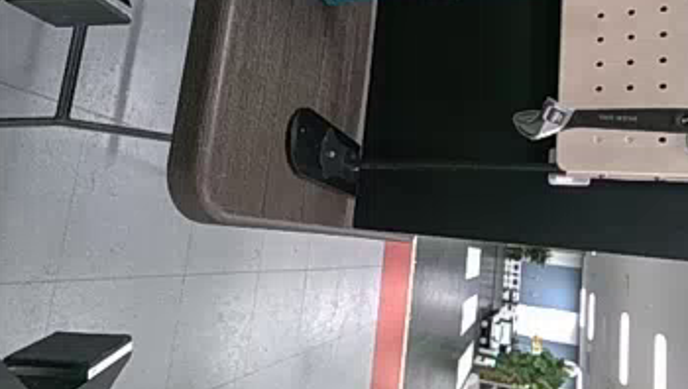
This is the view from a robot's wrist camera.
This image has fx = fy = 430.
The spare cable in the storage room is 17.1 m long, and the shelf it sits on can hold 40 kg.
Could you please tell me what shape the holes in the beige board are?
The holes in the board are round.
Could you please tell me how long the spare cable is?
17.1 m
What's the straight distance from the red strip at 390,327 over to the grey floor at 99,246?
Approximately 2.20 meters.
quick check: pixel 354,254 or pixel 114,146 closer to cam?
That's pixel 114,146.
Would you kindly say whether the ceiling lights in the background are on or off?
They are on.
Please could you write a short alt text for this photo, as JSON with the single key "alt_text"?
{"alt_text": "A sideways view of a wood-look tabletop with a black panel, a wrench by a beige pegboard, and a grey floor with a red strip"}
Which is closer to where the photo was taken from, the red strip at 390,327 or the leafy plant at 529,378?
The red strip, by the look of it.
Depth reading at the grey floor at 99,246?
Roughly 1.05 meters.
